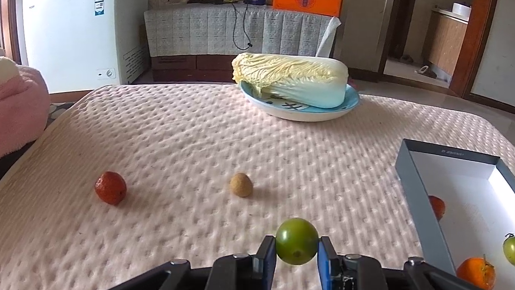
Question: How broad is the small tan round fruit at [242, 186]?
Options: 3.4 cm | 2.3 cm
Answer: 2.3 cm

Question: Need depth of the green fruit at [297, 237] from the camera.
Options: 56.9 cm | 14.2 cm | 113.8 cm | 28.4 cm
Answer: 14.2 cm

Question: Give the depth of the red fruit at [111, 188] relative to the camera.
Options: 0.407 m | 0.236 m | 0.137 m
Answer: 0.236 m

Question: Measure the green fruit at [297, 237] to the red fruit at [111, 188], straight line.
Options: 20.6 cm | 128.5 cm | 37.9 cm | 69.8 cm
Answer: 20.6 cm

